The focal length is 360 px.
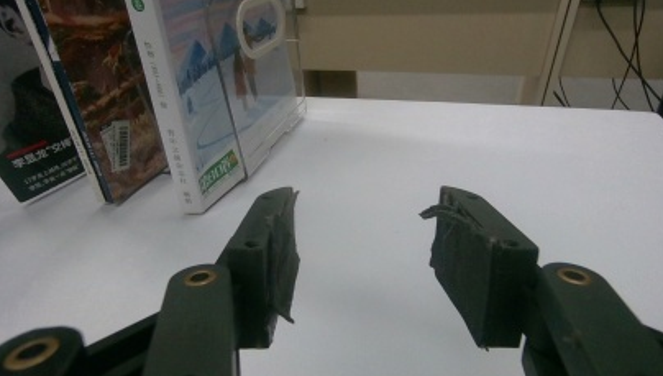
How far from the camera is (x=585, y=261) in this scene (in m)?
0.203

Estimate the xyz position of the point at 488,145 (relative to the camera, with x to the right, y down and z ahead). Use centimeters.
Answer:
(14.3, -3.9, 32.4)

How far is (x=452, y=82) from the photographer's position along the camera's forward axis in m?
2.292

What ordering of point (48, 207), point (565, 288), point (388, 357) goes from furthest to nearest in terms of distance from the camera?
point (48, 207), point (388, 357), point (565, 288)

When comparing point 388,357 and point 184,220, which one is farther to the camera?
point 184,220

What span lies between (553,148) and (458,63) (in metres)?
1.282

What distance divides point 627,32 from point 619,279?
146.3 cm

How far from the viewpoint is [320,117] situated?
1.328ft

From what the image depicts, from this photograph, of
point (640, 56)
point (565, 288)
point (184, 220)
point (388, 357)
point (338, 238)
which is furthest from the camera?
point (640, 56)

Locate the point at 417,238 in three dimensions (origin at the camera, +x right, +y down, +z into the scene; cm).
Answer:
(5.6, 3.3, 23.2)

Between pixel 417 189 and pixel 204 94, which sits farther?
pixel 417 189

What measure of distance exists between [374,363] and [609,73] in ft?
5.274

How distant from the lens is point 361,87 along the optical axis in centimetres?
229.4

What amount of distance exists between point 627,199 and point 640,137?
110 mm

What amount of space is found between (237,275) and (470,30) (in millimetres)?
1541

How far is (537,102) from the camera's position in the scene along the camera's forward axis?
1451 mm

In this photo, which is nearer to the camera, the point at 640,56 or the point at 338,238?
the point at 338,238

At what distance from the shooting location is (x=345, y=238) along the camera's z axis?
0.238m

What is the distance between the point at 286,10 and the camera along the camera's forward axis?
0.348 meters

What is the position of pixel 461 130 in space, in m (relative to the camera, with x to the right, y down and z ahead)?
(0.129, -0.057, 0.351)

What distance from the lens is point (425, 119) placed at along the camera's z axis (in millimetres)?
381

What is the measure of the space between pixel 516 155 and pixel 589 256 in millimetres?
121

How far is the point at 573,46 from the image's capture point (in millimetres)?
1297
